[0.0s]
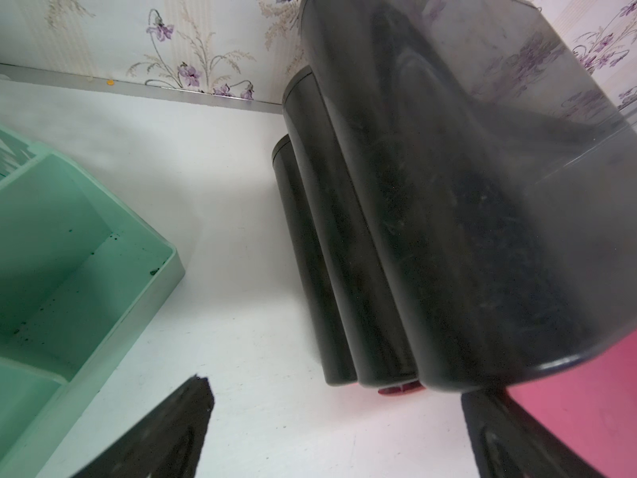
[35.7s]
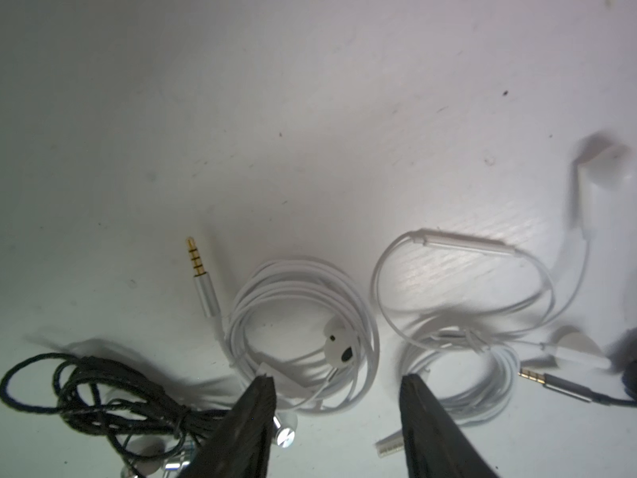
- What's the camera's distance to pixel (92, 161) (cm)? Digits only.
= 11.0
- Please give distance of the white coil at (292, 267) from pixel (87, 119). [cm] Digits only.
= 9.1
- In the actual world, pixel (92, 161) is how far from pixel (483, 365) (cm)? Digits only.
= 18.2
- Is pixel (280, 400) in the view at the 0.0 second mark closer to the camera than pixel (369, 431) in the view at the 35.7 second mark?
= nope
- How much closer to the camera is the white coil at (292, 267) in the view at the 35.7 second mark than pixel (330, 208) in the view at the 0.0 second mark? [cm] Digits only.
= 4.1
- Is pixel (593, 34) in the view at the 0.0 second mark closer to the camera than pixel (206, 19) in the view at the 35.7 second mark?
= nope
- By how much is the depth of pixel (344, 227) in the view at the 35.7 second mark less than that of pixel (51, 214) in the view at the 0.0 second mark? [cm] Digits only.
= 5.6
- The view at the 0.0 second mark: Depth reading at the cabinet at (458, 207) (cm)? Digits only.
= 8.9
